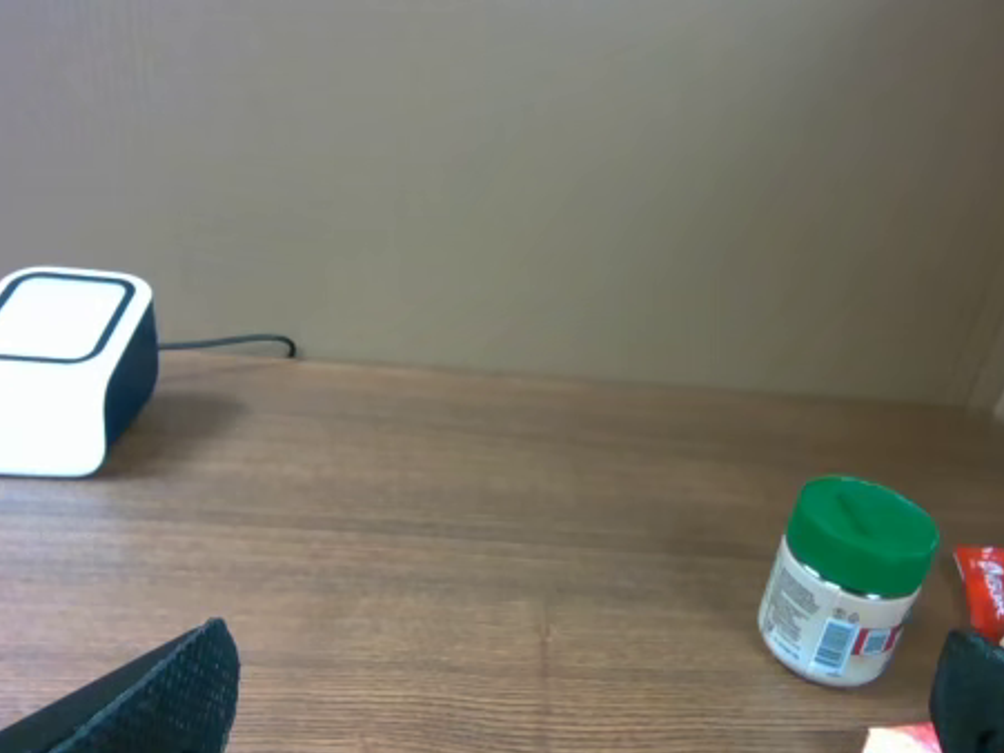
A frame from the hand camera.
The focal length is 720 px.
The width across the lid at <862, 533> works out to 6 cm.
